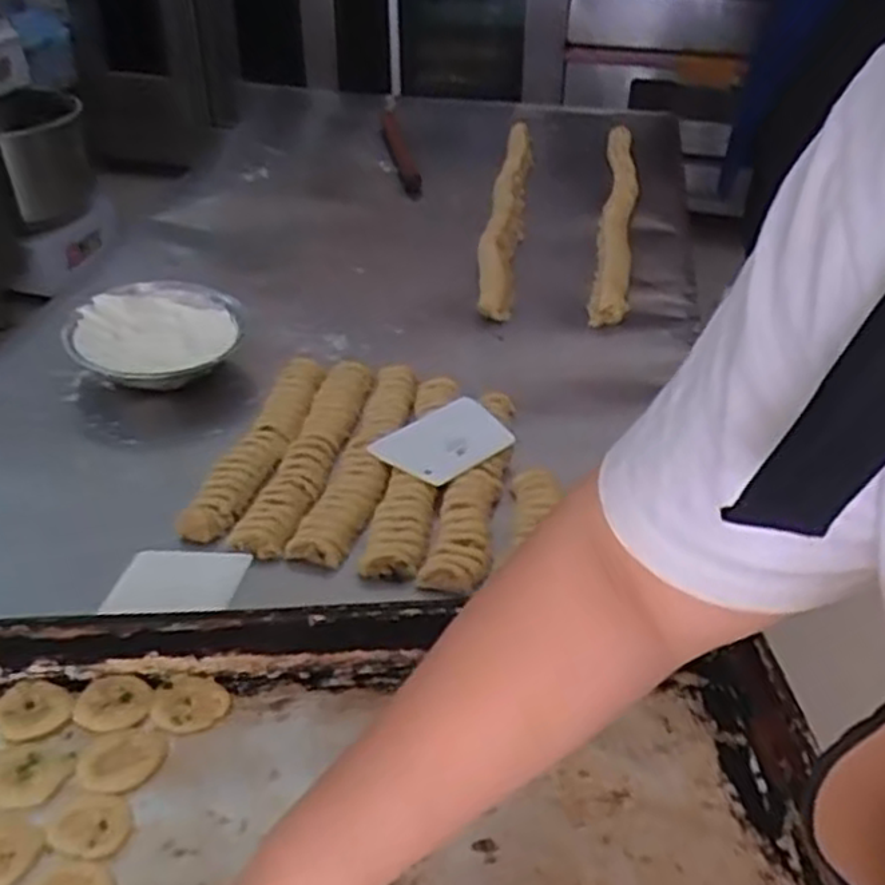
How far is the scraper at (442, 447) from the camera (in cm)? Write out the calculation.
Edge pixels: (367, 449), (515, 440)
True size ≈ 14.7 cm
Size in pixels = √((515 - 367)² + (449 - 440)²) = 148 px
Focal length ≈ 890 px
Distance = focal length · true size / size in pixels = 890 · 14.7 / 148 = 88.4 cm
